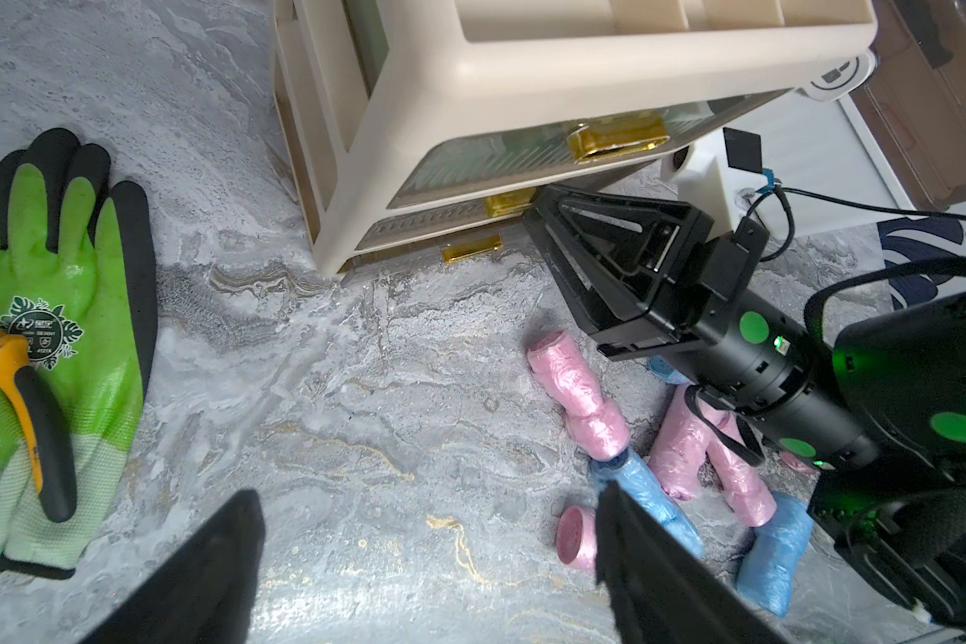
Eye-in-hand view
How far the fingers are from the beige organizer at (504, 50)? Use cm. 10.4 cm
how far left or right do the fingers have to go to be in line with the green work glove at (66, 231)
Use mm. 225 mm to the left
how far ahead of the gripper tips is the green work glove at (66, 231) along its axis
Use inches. 7.2 in
